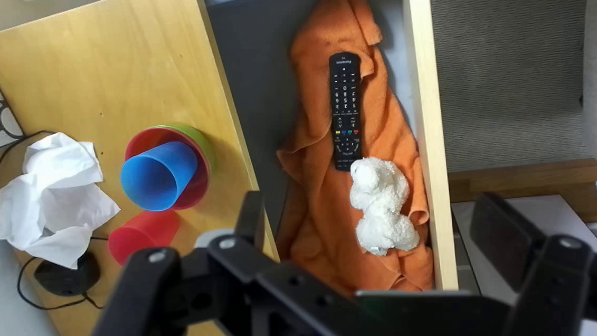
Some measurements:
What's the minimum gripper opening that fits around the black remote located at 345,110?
The width across the black remote located at 345,110 works out to 2.0 inches.
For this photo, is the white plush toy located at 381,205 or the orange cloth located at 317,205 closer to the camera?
Of the white plush toy located at 381,205 and the orange cloth located at 317,205, the camera is closer to the white plush toy.
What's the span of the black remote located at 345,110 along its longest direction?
In the real world, the longest dimension of the black remote located at 345,110 is about 8.3 inches.
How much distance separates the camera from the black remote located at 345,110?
As far as I can tell, the black remote located at 345,110 is 26.7 inches from the camera.
